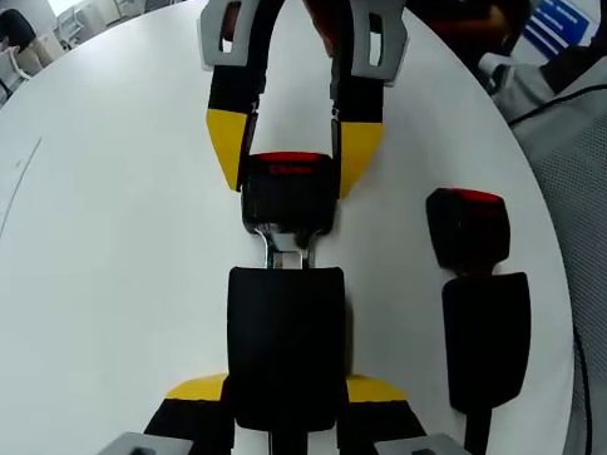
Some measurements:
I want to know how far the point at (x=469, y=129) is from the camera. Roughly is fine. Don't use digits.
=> one hundred ninety-eight millimetres
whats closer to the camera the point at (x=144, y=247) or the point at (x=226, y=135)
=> the point at (x=226, y=135)
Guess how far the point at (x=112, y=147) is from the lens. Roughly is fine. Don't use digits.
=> one hundred eighty-three millimetres
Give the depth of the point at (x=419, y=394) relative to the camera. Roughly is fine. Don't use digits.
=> one hundred fifteen millimetres
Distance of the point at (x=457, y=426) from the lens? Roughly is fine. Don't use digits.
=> one hundred four millimetres
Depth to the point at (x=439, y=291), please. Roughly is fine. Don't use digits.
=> one hundred thirty-nine millimetres
